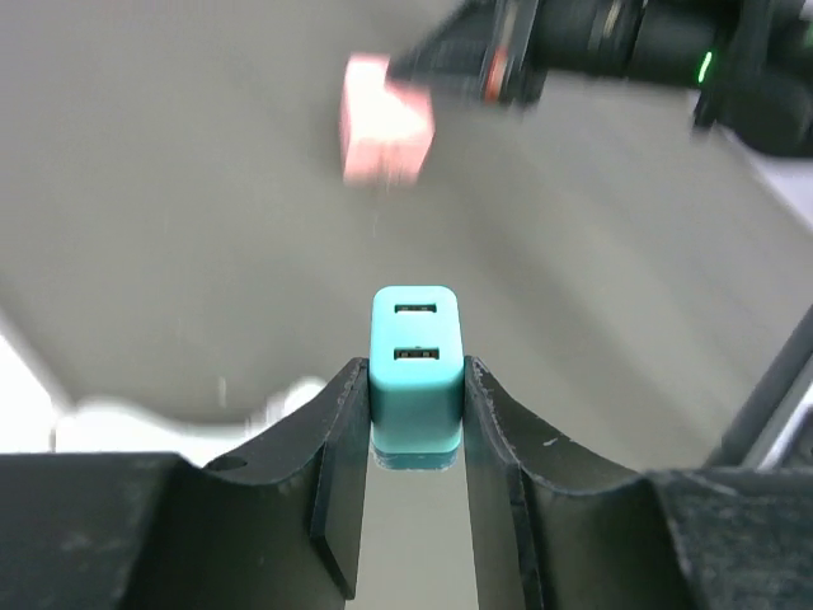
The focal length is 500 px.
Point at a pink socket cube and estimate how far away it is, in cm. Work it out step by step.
Location: (385, 123)
Edge pixels: (341, 118), (432, 120)
Size in the image = √((432 - 341)² + (120 - 118)²) = 91 px
Actual size ≈ 6.8 cm
Depth = focal length · actual size / size in the image = 500 · 6.8 / 91 = 37.4 cm
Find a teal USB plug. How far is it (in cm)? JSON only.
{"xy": [416, 342], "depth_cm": 13.1}
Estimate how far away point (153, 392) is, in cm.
32.7
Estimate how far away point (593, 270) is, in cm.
43.1
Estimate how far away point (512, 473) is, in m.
0.070
